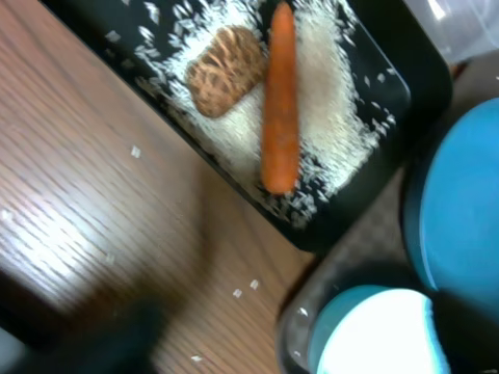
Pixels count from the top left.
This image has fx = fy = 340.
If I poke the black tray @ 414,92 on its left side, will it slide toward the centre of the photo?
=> No
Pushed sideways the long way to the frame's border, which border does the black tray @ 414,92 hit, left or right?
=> Left
